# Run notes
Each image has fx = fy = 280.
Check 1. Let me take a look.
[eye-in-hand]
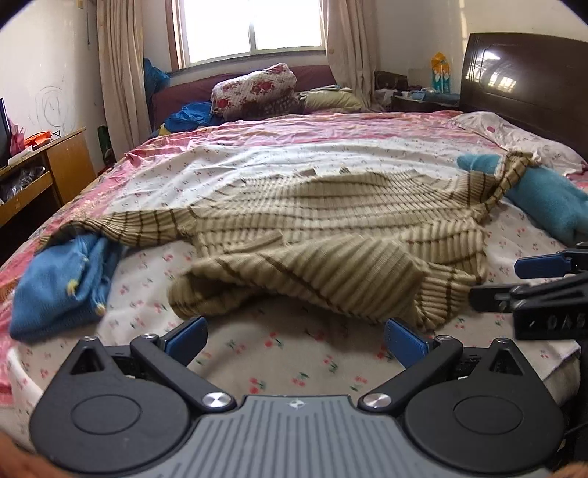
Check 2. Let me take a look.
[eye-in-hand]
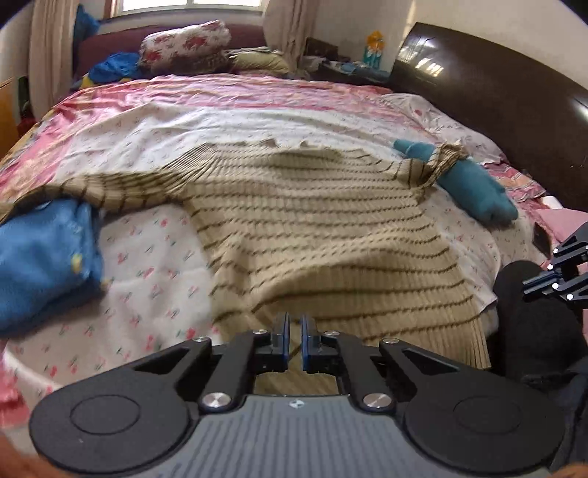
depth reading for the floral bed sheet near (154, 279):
10 inches
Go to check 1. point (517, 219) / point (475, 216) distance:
5 inches
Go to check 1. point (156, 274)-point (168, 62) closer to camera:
point (156, 274)
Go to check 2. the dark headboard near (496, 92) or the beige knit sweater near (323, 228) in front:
the beige knit sweater
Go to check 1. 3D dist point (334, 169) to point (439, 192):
9 inches
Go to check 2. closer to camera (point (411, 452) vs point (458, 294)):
point (411, 452)
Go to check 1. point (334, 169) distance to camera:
22 inches
